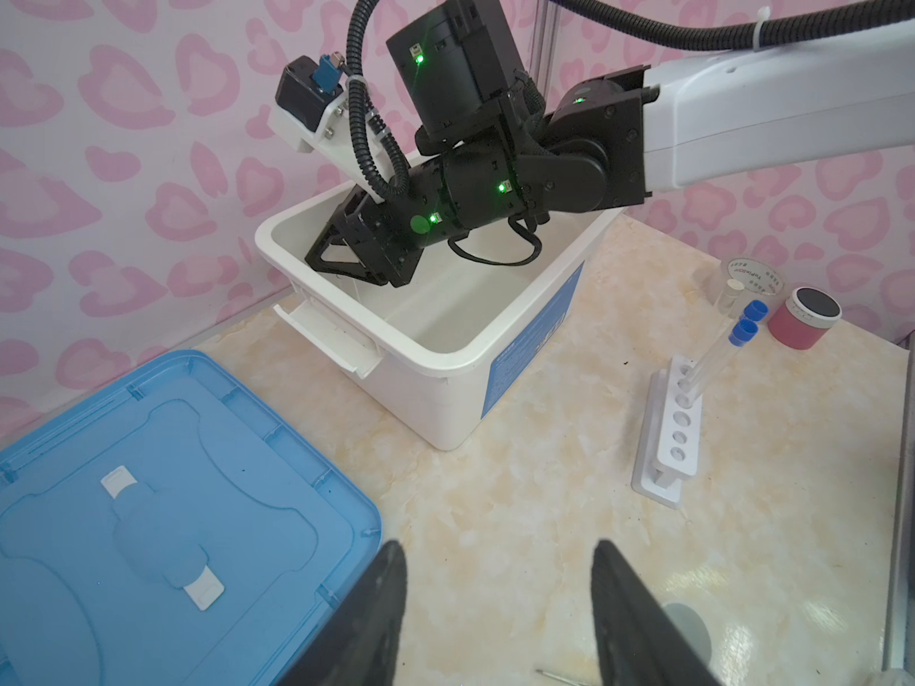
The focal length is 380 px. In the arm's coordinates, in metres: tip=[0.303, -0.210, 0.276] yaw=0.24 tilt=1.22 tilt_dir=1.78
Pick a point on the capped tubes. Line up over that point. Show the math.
Capped tubes: at (734, 337)
Spot straight below the gripper: (466, 675)
Offset right in the image ≈ 0.214 m
Offset up in the image ≈ 0.192 m
Image right, in the arm's axes = (cos(yaw), sin(yaw)) = (cos(0.24), sin(0.24)) = (0.971, 0.238)
Image up, in the arm's axes = (-sin(yaw), cos(yaw)) = (-0.238, 0.971)
Move = offset right · image right + offset up · image up = 0.214 · (0.971, 0.238) + 0.192 · (-0.238, 0.971) = (0.162, 0.237) m
Goal = tip + move = (0.303, -0.210) + (0.162, 0.237) = (0.465, 0.027) m
Distance to move = √(0.162² + 0.237²) = 0.287 m
Already lined up (within 0.02 m)? 0.287 ≥ 0.02, so no
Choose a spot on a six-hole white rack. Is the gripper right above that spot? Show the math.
Six-hole white rack: at (673, 428)
Spot straight below the gripper: (466, 675)
Offset right in the image ≈ 0.199 m
Offset up in the image ≈ 0.174 m
Image right, in the arm's axes = (cos(yaw), sin(yaw)) = (cos(0.24), sin(0.24)) = (0.971, 0.238)
Image up, in the arm's axes = (-sin(yaw), cos(yaw)) = (-0.238, 0.971)
Move = offset right · image right + offset up · image up = 0.199 · (0.971, 0.238) + 0.174 · (-0.238, 0.971) = (0.152, 0.216) m
Goal = tip + move = (0.303, -0.210) + (0.152, 0.216) = (0.455, 0.006) m
Distance to move = √(0.152² + 0.216²) = 0.264 m
Lined up (within 0.02 m)? 0.264 ≥ 0.02, so no
